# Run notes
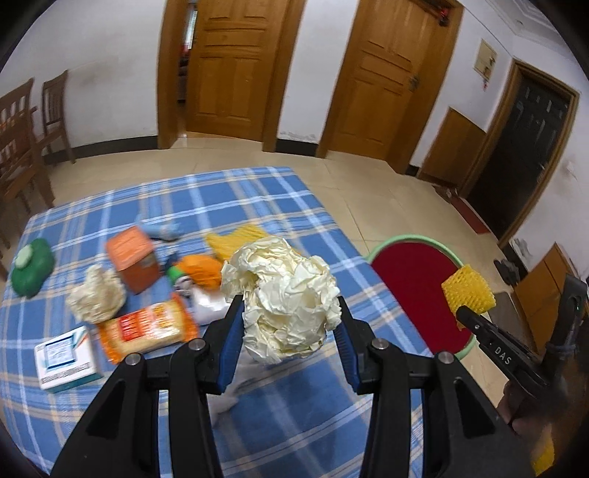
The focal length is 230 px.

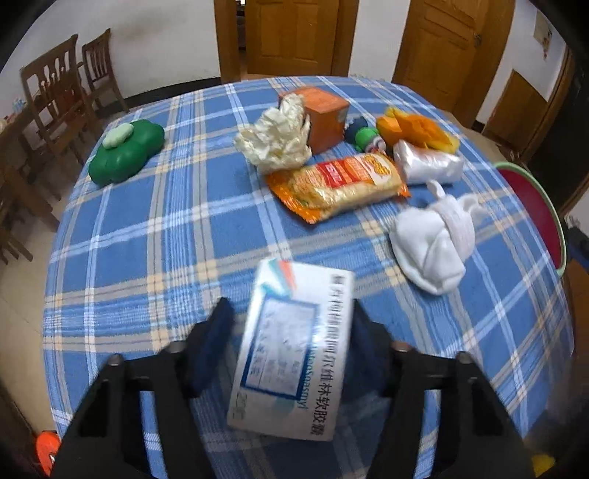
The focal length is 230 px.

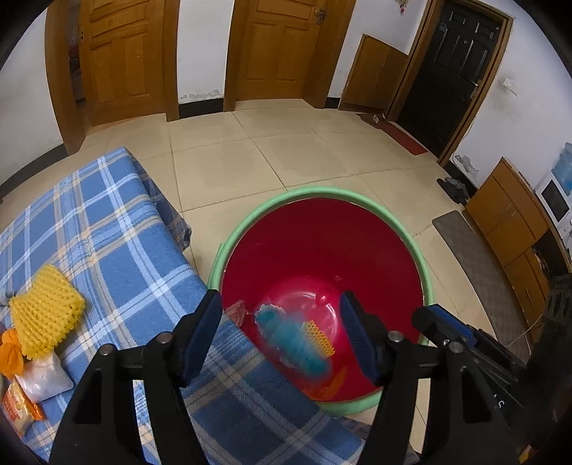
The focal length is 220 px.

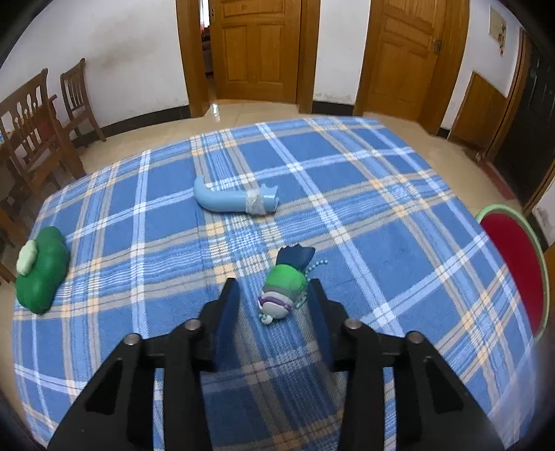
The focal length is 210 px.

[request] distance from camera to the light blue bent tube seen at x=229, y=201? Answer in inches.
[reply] 6.1
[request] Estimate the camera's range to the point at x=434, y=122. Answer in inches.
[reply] 57.7
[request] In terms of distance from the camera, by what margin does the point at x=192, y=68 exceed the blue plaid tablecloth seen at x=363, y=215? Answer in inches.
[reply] 39.8
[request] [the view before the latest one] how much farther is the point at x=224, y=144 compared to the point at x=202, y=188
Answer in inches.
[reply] 9.6
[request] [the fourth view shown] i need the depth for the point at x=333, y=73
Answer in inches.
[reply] 48.8
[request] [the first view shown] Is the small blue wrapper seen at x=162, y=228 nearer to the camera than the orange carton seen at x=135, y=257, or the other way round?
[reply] orange carton
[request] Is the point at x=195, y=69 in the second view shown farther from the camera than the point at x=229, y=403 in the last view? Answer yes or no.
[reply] yes
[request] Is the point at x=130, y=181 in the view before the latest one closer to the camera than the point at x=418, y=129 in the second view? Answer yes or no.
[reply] no
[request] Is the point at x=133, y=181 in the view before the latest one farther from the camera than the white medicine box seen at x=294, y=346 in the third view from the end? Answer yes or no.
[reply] yes
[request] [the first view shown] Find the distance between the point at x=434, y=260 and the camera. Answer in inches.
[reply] 15.2
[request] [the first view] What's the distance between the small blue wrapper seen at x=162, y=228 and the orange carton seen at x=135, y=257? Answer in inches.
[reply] 2.9
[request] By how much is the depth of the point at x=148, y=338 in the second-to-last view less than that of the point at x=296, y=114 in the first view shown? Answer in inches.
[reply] 56.0
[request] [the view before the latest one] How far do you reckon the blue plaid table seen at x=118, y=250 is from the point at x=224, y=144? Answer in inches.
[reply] 48.5
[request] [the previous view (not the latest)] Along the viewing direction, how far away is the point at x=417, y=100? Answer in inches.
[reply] 71.3
